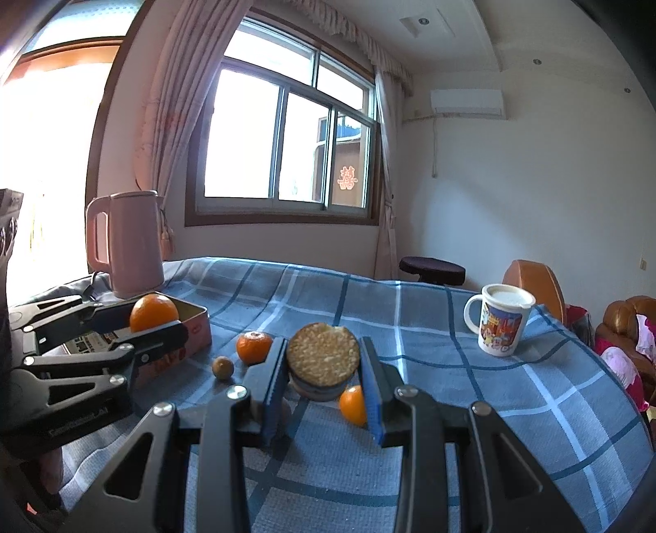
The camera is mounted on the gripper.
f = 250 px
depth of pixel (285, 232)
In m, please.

1.678 m

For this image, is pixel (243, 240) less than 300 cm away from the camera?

yep

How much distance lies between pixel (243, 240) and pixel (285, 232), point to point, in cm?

33.5 cm

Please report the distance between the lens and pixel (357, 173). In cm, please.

231.1 cm

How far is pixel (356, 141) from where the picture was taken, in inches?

85.8 in

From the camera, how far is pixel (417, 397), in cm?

7.2 cm

